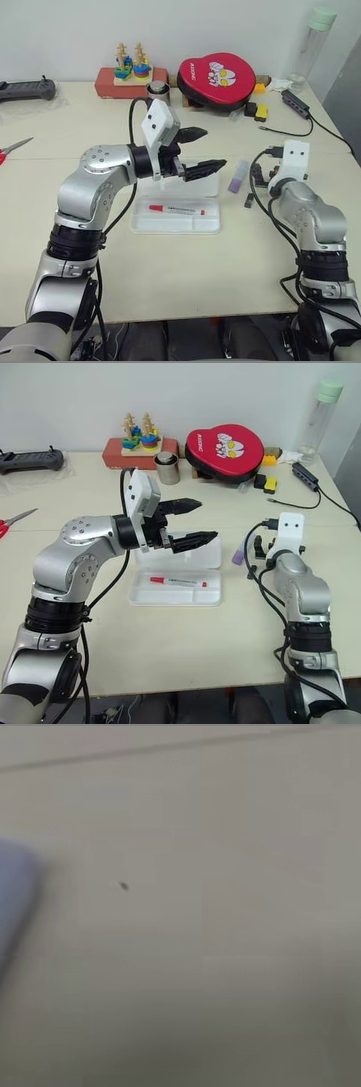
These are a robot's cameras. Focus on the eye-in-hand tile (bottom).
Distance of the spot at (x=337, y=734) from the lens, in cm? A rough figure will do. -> Roughly 21 centimeters from the viewpoint.
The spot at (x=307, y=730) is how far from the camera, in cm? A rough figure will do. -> 21 centimeters, roughly.
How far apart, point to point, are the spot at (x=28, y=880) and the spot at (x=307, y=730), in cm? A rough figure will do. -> Best guess: 9 centimeters.
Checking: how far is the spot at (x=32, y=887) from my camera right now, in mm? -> The depth is 170 millimeters.
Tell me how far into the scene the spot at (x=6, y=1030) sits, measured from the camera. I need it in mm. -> The spot at (x=6, y=1030) sits about 155 millimeters away.
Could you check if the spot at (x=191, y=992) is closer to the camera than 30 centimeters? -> yes
